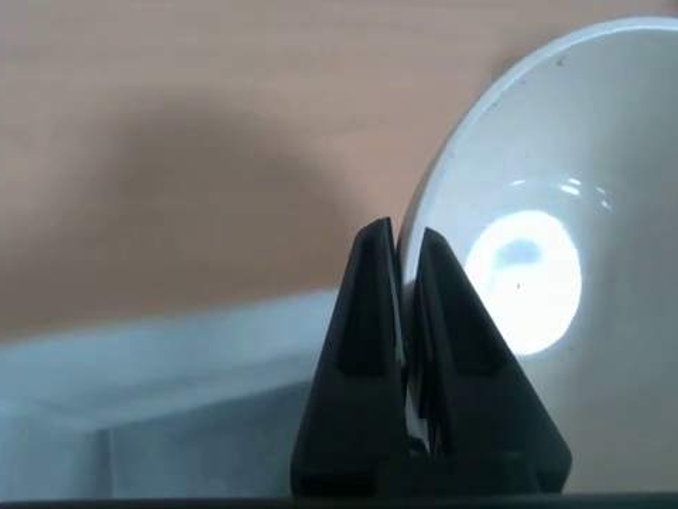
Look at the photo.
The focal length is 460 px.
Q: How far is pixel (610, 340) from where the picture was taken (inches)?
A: ~5.7 inches
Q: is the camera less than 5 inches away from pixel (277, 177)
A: no
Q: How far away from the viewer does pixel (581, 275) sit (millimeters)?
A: ~150 millimeters
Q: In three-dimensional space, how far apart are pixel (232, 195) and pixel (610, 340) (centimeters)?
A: ~21.4 centimeters
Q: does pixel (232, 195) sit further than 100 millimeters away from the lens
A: yes
